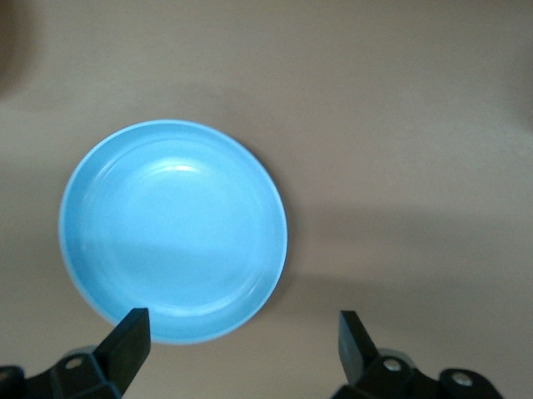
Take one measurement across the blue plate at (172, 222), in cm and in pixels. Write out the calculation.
Actual size ≈ 19.9 cm
Edge pixels: (67, 184), (279, 275)
Apparent size = sqrt((279 - 67)^2 + (275 - 184)^2) = 231 px
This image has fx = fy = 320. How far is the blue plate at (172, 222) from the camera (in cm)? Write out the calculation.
Distance = focal length * actual size / apparent size = 320 * 19.9 / 231 = 27.6 cm
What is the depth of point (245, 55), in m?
0.28
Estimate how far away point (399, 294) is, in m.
0.30
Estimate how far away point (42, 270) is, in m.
0.31
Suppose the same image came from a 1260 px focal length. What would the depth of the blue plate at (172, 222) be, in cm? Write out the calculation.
Distance = focal length * actual size / apparent size = 1260 * 19.9 / 231 = 108.5 cm
